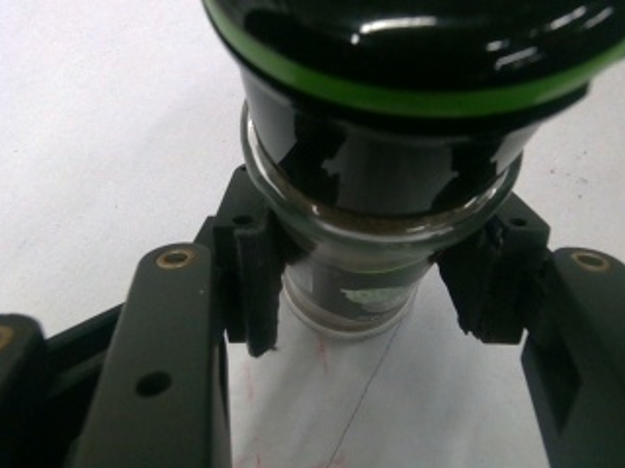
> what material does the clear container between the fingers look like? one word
Glass
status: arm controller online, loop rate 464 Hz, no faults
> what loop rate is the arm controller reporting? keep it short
464 Hz
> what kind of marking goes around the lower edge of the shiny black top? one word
Stripe
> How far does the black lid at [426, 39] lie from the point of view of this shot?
1.2 inches.
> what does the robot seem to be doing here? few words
Gripping a jar
